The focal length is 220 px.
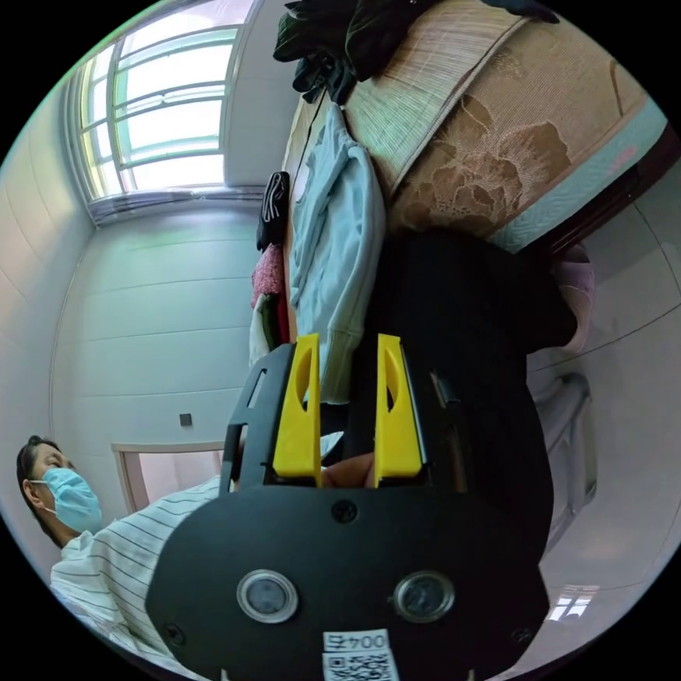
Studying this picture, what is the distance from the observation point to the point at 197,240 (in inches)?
75.28

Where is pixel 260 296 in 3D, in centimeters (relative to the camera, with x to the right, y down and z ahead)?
(-39.6, -21.9, 102.8)

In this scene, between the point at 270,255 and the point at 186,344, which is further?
the point at 186,344

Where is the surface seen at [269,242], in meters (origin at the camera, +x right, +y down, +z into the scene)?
(-0.391, -0.531, 1.088)

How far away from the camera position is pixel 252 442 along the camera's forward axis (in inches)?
2.63

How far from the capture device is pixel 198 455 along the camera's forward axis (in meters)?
1.478

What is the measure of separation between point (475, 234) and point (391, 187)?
12.1cm

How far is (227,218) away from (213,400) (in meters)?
1.978

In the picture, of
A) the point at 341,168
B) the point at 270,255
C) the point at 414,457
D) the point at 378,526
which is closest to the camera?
the point at 378,526

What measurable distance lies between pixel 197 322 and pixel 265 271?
1.050 metres

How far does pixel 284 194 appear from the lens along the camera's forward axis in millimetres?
937

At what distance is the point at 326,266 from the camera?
42.6 centimetres

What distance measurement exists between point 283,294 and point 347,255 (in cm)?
84.6

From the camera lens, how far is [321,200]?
0.371 m

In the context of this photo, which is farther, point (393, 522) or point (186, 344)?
point (186, 344)

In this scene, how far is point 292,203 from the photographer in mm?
850

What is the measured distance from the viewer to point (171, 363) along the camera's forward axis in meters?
1.495

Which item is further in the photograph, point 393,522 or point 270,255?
point 270,255

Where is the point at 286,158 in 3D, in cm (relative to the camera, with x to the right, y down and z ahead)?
(-38.1, -123.5, 116.0)

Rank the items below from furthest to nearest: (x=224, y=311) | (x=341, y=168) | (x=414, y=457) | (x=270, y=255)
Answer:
1. (x=224, y=311)
2. (x=270, y=255)
3. (x=341, y=168)
4. (x=414, y=457)

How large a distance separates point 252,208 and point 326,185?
255.3 cm

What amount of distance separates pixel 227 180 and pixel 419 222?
2.771 meters

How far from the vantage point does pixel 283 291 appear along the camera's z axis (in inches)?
43.22
